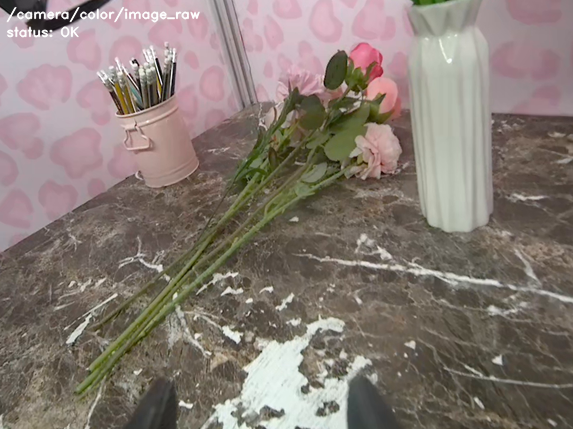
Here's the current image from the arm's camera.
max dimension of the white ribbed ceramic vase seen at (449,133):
7.0 inches
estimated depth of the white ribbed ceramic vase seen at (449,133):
12.4 inches
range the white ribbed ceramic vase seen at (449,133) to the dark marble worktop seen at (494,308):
4.8 inches
